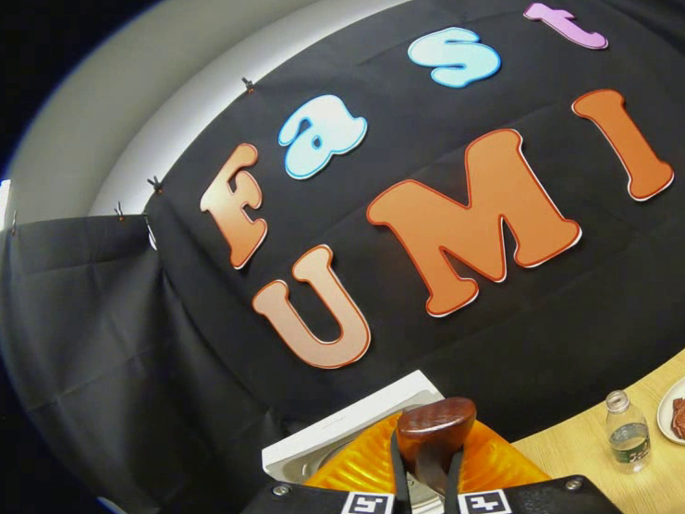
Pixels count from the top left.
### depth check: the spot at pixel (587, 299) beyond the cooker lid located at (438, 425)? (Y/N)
Y

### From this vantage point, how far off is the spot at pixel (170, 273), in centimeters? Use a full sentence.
The camera is separated from the spot at pixel (170, 273) by 93.7 centimeters.

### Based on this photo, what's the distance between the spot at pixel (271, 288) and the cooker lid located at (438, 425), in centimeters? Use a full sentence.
The actual distance between the spot at pixel (271, 288) and the cooker lid located at (438, 425) is close to 71.6 centimeters.

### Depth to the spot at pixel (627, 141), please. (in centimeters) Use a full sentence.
The spot at pixel (627, 141) sits 36.6 centimeters from the camera.

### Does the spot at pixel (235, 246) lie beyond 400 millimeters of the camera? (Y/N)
Y

